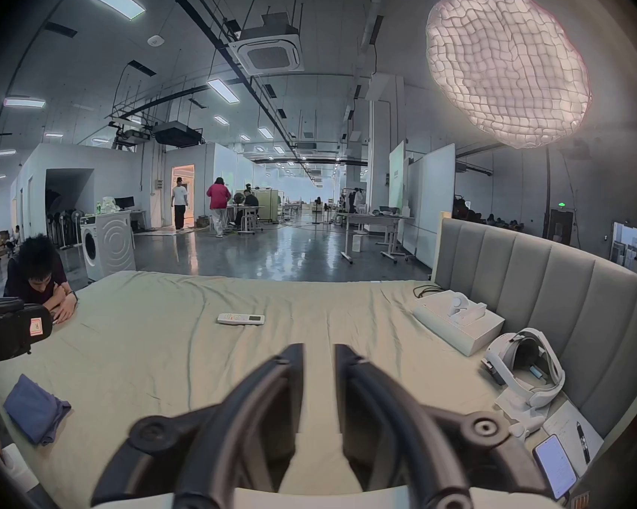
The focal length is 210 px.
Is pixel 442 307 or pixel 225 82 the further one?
pixel 225 82

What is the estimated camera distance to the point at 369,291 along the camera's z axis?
3.122ft

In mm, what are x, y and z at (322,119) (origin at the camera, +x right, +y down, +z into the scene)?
(166, -4819, 6617)

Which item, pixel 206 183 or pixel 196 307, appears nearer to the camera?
pixel 196 307

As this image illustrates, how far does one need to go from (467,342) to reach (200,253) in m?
3.995

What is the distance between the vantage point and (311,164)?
22.201 feet

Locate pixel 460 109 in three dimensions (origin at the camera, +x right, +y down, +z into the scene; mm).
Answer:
(757, -780, 799)

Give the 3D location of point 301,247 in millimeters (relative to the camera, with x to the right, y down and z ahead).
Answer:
(-326, -135, 4125)

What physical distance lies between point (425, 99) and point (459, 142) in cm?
179.1

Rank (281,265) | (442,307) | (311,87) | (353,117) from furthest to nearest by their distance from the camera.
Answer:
1. (353,117)
2. (311,87)
3. (281,265)
4. (442,307)

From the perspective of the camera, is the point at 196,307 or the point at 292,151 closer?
the point at 196,307

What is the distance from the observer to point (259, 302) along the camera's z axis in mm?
801

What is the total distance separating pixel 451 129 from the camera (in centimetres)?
525.4

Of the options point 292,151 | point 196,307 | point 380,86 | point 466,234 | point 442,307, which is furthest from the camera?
point 292,151

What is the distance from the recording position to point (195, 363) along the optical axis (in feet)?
1.412

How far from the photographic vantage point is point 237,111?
229.66 inches

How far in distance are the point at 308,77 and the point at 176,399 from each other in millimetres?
7141

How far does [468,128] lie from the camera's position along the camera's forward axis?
16.725ft

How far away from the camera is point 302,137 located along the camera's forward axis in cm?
704.4

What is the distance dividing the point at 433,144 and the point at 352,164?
108.93 inches

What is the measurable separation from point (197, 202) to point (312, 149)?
14.427 feet

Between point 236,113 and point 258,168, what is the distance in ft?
7.218

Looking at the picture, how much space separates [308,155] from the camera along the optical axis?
7.047m
